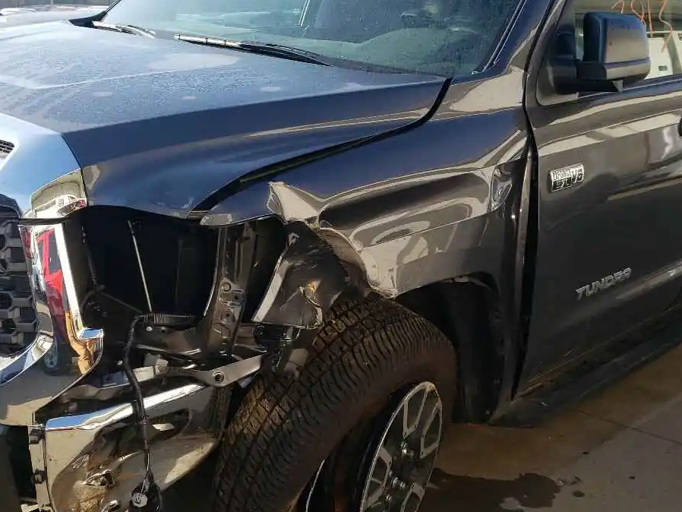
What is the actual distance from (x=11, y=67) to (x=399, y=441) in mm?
1596

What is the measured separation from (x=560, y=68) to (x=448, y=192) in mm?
709

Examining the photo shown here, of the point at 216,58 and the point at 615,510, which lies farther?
the point at 615,510

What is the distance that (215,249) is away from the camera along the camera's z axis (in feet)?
7.71

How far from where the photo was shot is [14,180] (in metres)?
2.17

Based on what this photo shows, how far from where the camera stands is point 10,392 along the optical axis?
2231mm

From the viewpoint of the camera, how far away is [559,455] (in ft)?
13.5

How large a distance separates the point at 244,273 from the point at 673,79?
89.1 inches

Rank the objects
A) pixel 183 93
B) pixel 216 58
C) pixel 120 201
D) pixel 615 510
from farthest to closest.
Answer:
pixel 615 510 → pixel 216 58 → pixel 183 93 → pixel 120 201

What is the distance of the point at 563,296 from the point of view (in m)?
3.41

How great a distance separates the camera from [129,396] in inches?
90.8

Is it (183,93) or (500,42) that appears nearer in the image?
(183,93)

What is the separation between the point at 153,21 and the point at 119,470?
78.7 inches

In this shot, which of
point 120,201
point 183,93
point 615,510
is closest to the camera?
point 120,201

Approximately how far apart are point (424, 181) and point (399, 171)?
0.10 meters

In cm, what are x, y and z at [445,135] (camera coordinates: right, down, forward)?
(30, -35, 286)

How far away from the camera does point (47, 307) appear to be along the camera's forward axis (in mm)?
2219

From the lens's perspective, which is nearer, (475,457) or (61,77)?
(61,77)

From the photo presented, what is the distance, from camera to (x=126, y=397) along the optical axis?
7.54ft

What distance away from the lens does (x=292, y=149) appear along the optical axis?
2513 mm

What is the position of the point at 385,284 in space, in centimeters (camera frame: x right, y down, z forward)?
(12, 8, 264)

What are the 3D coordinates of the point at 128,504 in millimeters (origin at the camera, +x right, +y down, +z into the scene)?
(-527, 617, 2424)

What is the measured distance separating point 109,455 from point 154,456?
0.13 metres
